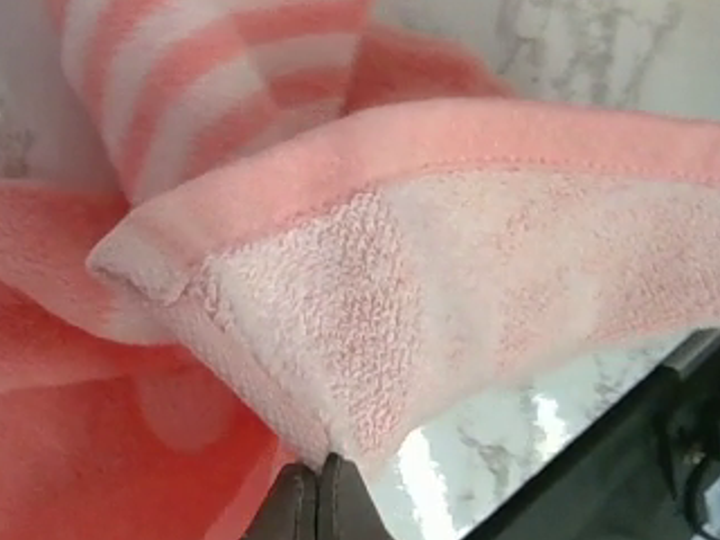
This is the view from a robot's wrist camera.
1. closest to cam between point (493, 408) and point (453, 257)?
point (453, 257)
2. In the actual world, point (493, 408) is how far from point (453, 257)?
19.7 centimetres
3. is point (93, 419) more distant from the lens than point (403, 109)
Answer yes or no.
yes
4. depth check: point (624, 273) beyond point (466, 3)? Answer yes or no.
no
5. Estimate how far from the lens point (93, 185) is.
24.8 centimetres
